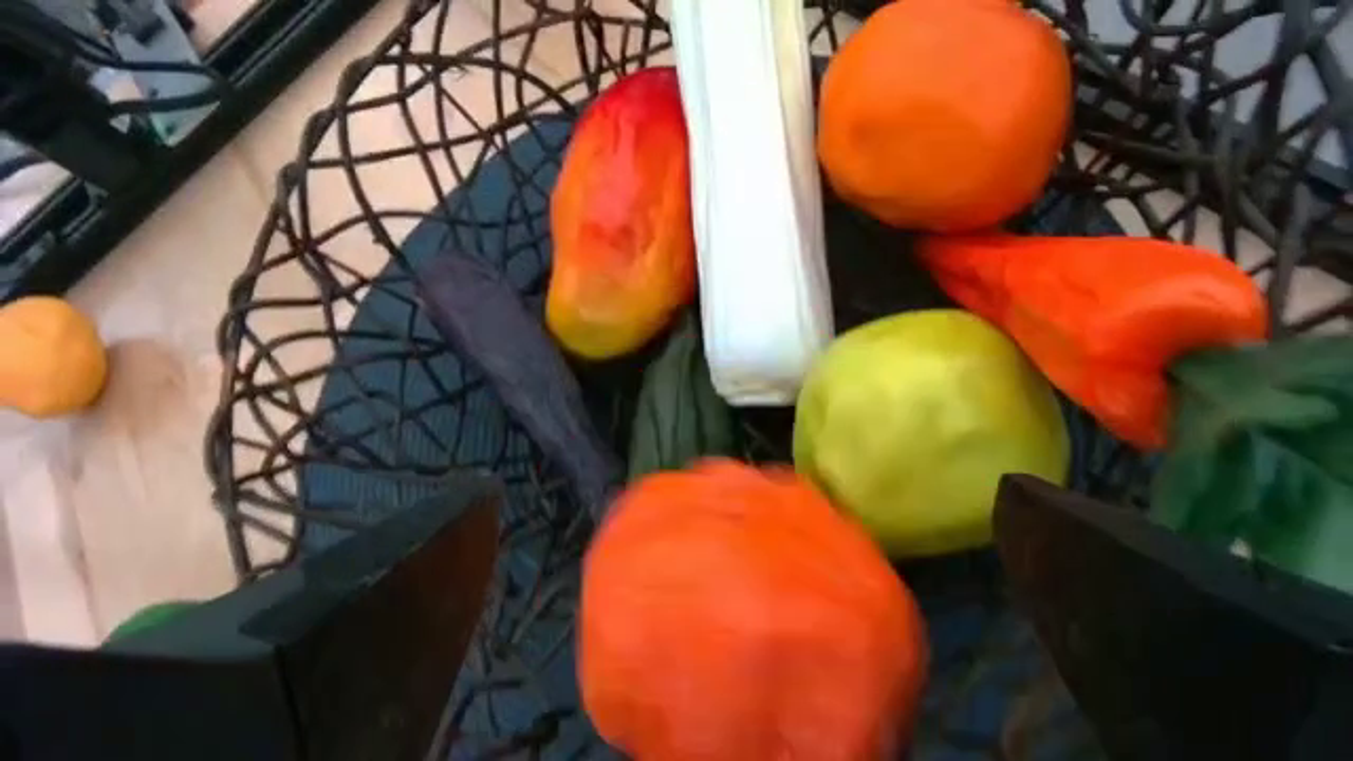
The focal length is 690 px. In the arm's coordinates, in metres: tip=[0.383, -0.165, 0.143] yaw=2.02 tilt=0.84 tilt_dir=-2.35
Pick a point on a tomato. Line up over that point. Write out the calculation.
Tomato: pixel (753, 614)
Where the gripper would land: (799, 546)
Gap right in the image ≈ -0.009 m
Gap up in the image ≈ -0.014 m
Image right, in the arm's axes = (cos(yaw), sin(yaw)) = (cos(2.02), sin(2.02)) = (-0.434, 0.901)
Image up, in the arm's axes = (-sin(yaw), cos(yaw)) = (-0.901, -0.434)
Move = gap right × image right + gap up × image up = -0.009 × (-0.434, 0.901) + (-0.014) × (-0.901, -0.434) = (0.017, -0.002) m
Goal = tip + move = (0.383, -0.165) + (0.017, -0.002) = (0.400, -0.167) m
Distance to move = √(0.017² + (-0.002)²) = 0.017 m
Lined up already (within 0.02 m)? 0.017 < 0.02, so yes
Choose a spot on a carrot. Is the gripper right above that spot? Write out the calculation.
Carrot: pixel (1100, 307)
Where the gripper would land: (799, 546)
Gap right in the image ≈ 0.067 m
Gap up in the image ≈ 0.044 m
Image right, in the arm's axes = (cos(yaw), sin(yaw)) = (cos(2.02), sin(2.02)) = (-0.434, 0.901)
Image up, in the arm's axes = (-sin(yaw), cos(yaw)) = (-0.901, -0.434)
Move = gap right × image right + gap up × image up = 0.067 × (-0.434, 0.901) + 0.044 × (-0.901, -0.434) = (-0.069, 0.041) m
Goal = tip + move = (0.383, -0.165) + (-0.069, 0.041) = (0.314, -0.124) m
Distance to move = √((-0.069)² + 0.041²) = 0.080 m
Lined up (within 0.02 m)? 0.080 ≥ 0.02, so no
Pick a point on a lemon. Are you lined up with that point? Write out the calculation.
Lemon: pixel (927, 432)
Where the gripper would land: (799, 546)
Gap right in the image ≈ 0.029 m
Gap up in the image ≈ 0.029 m
Image right, in the arm's axes = (cos(yaw), sin(yaw)) = (cos(2.02), sin(2.02)) = (-0.434, 0.901)
Image up, in the arm's axes = (-sin(yaw), cos(yaw)) = (-0.901, -0.434)
Move = gap right × image right + gap up × image up = 0.029 × (-0.434, 0.901) + 0.029 × (-0.901, -0.434) = (-0.039, 0.014) m
Goal = tip + move = (0.383, -0.165) + (-0.039, 0.014) = (0.344, -0.151) m
Distance to move = √((-0.039)² + 0.014²) = 0.041 m
Lined up (within 0.02 m)? 0.041 ≥ 0.02, so no
